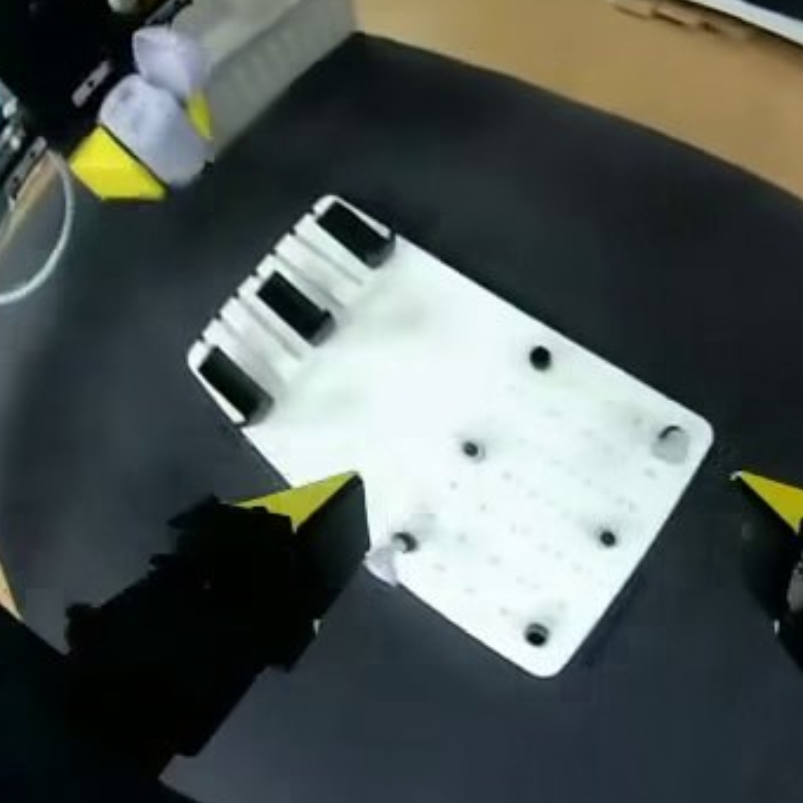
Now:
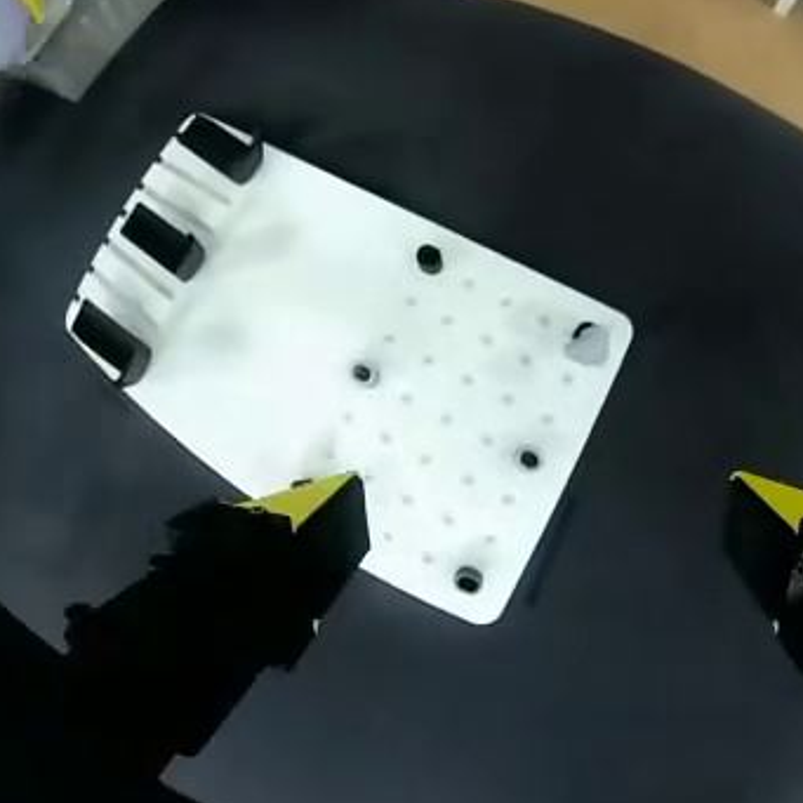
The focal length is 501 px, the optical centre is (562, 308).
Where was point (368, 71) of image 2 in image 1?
[491, 178]
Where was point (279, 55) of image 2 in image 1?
[408, 151]
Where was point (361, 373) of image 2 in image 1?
[469, 449]
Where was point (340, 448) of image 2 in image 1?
[442, 510]
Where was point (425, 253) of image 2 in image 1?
[537, 352]
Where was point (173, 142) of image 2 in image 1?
[308, 220]
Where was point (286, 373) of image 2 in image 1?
[400, 439]
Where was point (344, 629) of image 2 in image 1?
[413, 670]
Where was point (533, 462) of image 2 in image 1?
[610, 541]
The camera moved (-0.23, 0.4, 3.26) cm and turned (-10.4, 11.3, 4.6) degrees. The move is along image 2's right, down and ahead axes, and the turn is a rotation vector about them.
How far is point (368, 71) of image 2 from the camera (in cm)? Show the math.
Match in image 1: (491, 178)
Lens distortion: too large to triangulate
Depth ≈ 26.8 cm
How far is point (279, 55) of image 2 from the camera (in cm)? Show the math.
Match in image 1: (408, 151)
Lens distortion: too large to triangulate
Depth ≈ 26.4 cm
